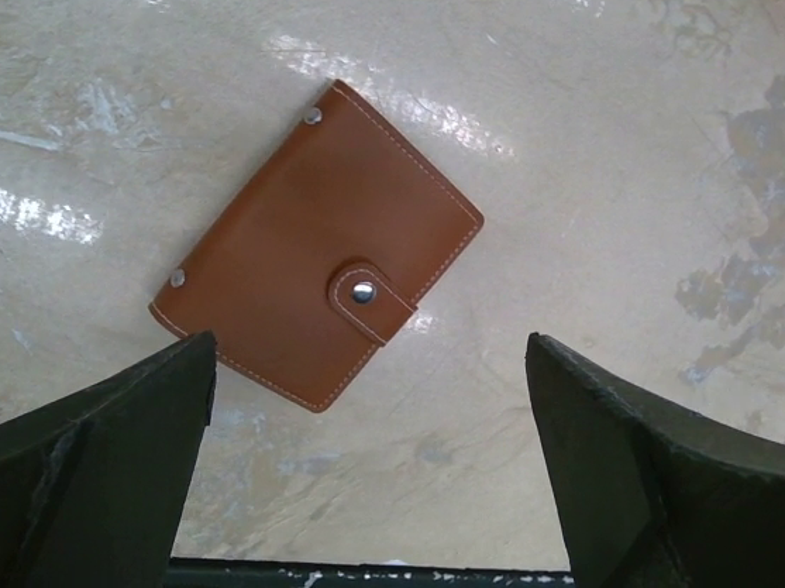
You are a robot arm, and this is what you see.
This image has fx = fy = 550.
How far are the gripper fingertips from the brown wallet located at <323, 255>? 5.8 centimeters
